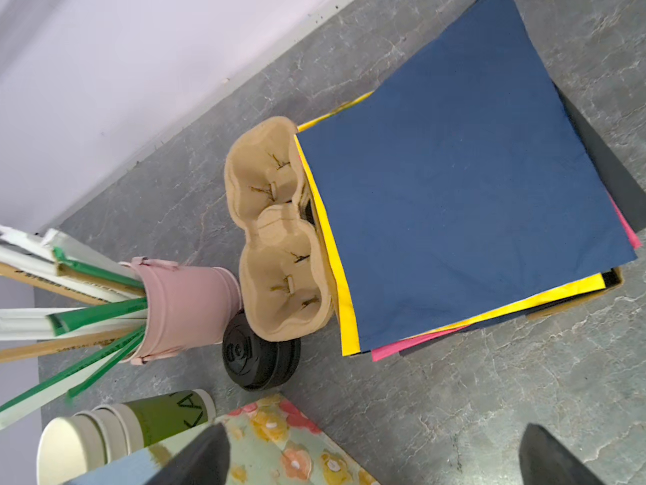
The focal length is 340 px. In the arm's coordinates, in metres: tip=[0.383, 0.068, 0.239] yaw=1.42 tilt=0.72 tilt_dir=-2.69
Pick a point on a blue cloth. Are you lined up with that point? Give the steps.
Blue cloth: pixel (469, 210)
Where the gripper would land if lowered vertically: (483, 341)
Offset right in the picture ≈ 0.001 m
Offset up in the picture ≈ 0.098 m
Picture right, in the arm's axes = (cos(yaw), sin(yaw)) = (cos(1.42), sin(1.42)) = (0.150, 0.989)
Picture up, in the arm's axes = (-sin(yaw), cos(yaw)) = (-0.989, 0.150)
Move = offset right · picture right + offset up · picture up = 0.001 · (0.150, 0.989) + 0.098 · (-0.989, 0.150) = (-0.097, 0.016) m
Goal = tip + move = (0.383, 0.068) + (-0.097, 0.016) = (0.286, 0.084) m
Length of the move = √((-0.097)² + 0.016²) = 0.098 m
Lined up (within 0.02 m)? 0.098 ≥ 0.02, so no
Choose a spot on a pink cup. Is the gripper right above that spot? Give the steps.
Pink cup: pixel (193, 295)
Where the gripper would land if lowered vertically: (483, 341)
Offset right in the picture ≈ -0.289 m
Offset up in the picture ≈ 0.037 m
Picture right, in the arm's axes = (cos(yaw), sin(yaw)) = (cos(1.42), sin(1.42)) = (0.150, 0.989)
Picture up, in the arm's axes = (-sin(yaw), cos(yaw)) = (-0.989, 0.150)
Move = offset right · picture right + offset up · picture up = -0.289 · (0.150, 0.989) + 0.037 · (-0.989, 0.150) = (-0.080, -0.280) m
Goal = tip + move = (0.383, 0.068) + (-0.080, -0.280) = (0.303, -0.212) m
Length of the move = √((-0.080)² + (-0.280)²) = 0.291 m
Lined up (within 0.02 m)? 0.291 ≥ 0.02, so no
